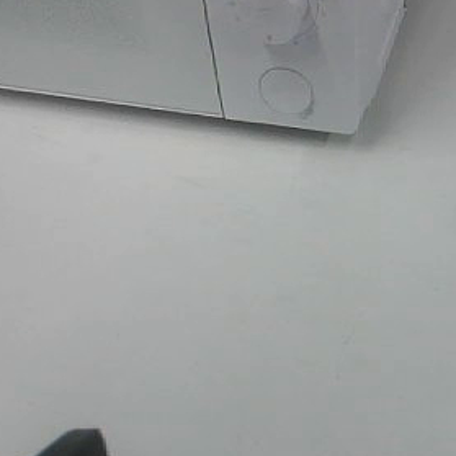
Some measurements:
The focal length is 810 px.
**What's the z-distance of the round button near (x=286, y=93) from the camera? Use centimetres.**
The estimated depth of the round button near (x=286, y=93) from the camera is 52.0 centimetres.

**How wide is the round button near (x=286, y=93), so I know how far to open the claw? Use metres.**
The physical width of the round button near (x=286, y=93) comes out to 0.034 metres.

